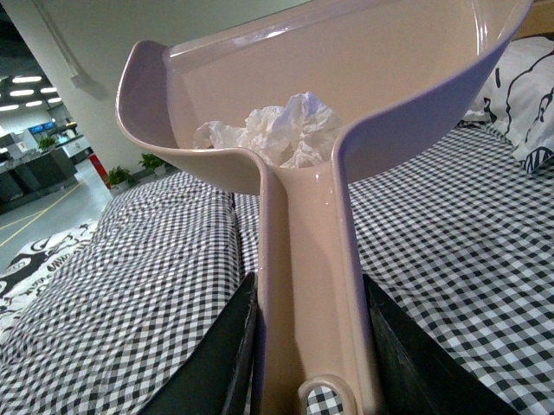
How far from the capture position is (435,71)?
0.194 meters

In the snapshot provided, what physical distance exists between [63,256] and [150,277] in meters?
0.705

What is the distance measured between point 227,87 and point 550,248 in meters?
0.539

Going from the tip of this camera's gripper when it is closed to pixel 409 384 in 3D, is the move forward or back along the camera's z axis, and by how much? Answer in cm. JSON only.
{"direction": "back", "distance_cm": 3.5}

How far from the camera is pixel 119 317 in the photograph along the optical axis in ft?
2.026

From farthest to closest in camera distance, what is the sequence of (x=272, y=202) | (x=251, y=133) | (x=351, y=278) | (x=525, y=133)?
1. (x=525, y=133)
2. (x=251, y=133)
3. (x=272, y=202)
4. (x=351, y=278)

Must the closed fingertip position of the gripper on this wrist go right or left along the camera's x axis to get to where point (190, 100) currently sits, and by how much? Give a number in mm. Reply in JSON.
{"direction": "left", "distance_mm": 71}

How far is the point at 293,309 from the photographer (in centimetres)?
9.7

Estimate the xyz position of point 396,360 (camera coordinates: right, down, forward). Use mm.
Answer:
(25, 31, 71)

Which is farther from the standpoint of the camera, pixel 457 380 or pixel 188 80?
pixel 188 80

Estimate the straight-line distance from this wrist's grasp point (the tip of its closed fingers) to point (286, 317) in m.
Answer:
0.013

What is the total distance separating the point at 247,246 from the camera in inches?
34.55

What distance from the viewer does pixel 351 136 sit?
11.3 centimetres

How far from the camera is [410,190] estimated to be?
820 mm

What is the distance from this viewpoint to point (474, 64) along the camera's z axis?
0.371 ft

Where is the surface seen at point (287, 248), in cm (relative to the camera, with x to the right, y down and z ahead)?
(0.4, 1.1, 10.8)

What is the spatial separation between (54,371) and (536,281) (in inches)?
28.55

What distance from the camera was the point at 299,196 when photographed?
11.9 centimetres

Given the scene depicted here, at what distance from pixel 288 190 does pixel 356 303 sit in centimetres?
5.0

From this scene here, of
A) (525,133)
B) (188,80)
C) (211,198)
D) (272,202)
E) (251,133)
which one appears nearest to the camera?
(272,202)

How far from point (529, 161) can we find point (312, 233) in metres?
0.782

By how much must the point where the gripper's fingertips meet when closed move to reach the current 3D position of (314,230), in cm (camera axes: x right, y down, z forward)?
(0.3, -1.6, 0.8)

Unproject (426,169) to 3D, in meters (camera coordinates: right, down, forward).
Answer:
(0.387, -0.112, 0.890)

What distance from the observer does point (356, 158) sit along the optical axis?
12.6 cm

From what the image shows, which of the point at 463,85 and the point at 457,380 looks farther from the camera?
the point at 463,85

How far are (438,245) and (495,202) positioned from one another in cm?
16.1

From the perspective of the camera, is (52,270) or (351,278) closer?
(351,278)
